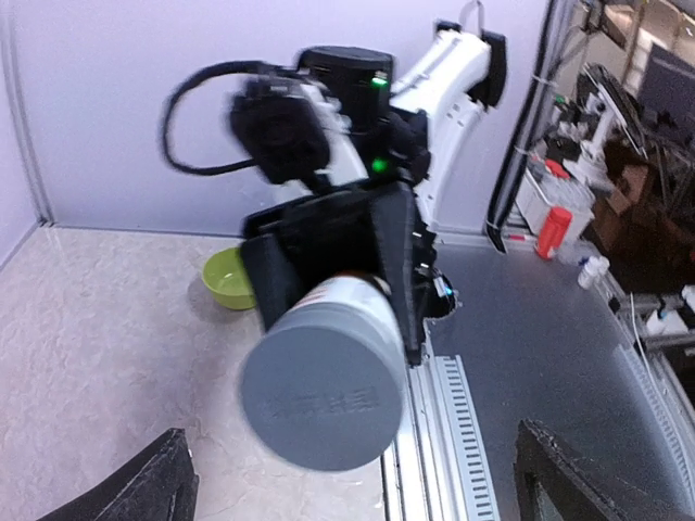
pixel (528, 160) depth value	68.3cm
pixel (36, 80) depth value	52.5cm
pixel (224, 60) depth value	56.5cm
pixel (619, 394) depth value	49.0cm
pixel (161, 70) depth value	56.2cm
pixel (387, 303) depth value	15.8cm
